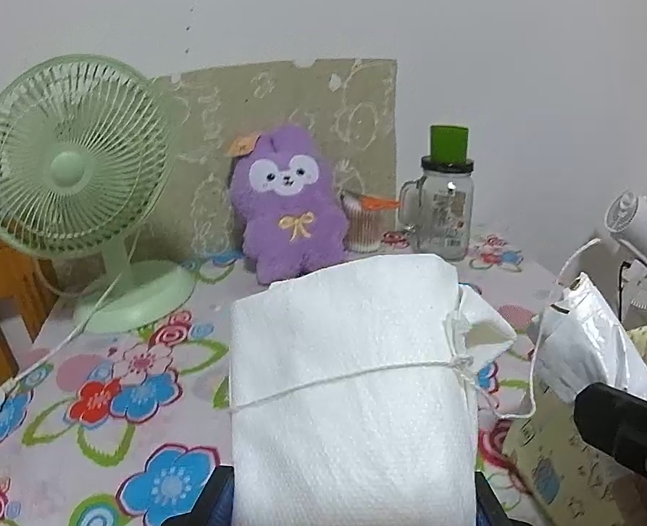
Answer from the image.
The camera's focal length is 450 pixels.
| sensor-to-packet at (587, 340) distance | 11.4 cm |
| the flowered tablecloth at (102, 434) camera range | 33.4 cm |
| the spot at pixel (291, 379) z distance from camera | 10.8 cm |
